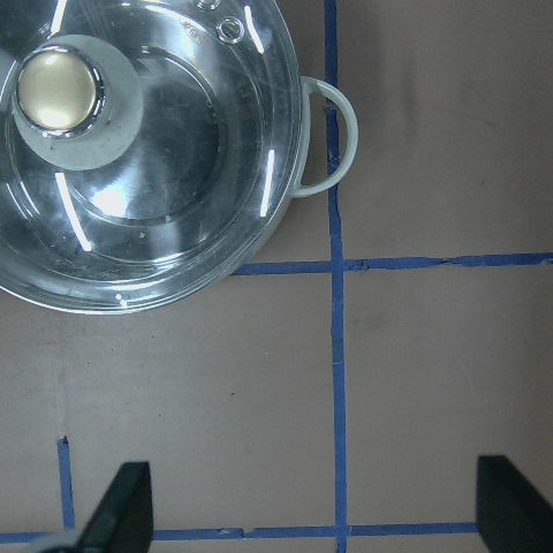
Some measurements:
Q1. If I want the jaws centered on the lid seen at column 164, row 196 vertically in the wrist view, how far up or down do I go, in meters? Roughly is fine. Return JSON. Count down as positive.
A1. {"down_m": -0.09}

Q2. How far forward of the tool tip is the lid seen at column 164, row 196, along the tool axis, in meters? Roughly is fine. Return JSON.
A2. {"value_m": 0.25}

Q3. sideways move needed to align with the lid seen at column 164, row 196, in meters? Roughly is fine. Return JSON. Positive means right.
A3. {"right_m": -0.09}

